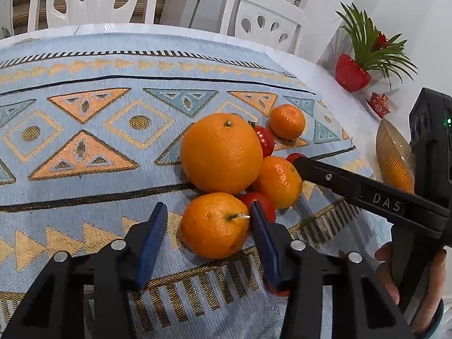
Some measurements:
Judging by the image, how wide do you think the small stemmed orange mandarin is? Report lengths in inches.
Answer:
Around 1.5 inches.
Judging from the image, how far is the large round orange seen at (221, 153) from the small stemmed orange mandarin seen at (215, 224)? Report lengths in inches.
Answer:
Around 1.6 inches.
